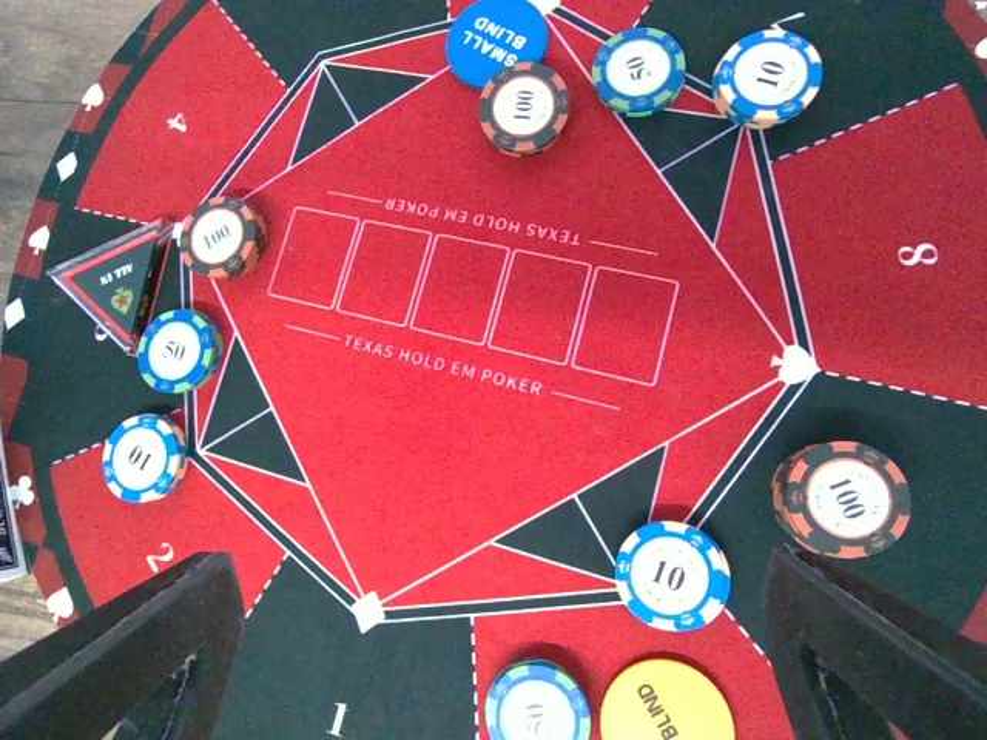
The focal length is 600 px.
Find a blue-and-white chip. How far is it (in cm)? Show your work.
Position in the image: (673, 571)
Edge pixels: (616, 576), (730, 576)
Span in the image = 730 - 616 = 114 px
Real span: about 4.2 cm
Distance = focal length * real span / span in the image = 600 * 4.2 / 114 = 22.1 cm
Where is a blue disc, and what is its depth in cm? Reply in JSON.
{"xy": [495, 34], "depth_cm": 28.3}
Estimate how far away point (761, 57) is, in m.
0.247
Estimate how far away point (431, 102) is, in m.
0.288
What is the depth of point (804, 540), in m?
0.215
